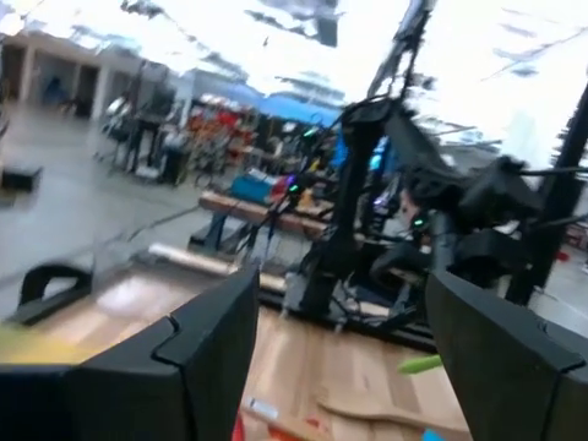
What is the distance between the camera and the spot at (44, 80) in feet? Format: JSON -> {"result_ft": 18.0}
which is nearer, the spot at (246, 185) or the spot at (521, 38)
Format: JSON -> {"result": "spot at (246, 185)"}
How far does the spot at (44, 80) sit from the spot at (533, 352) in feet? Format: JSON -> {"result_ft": 22.0}
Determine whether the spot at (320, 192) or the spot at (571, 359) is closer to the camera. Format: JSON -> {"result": "spot at (571, 359)"}
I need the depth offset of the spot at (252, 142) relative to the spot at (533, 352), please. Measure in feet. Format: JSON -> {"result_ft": 16.8}
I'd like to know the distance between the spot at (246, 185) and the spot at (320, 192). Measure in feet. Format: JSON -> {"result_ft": 1.3}
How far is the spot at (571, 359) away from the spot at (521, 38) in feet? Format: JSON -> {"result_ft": 15.9}
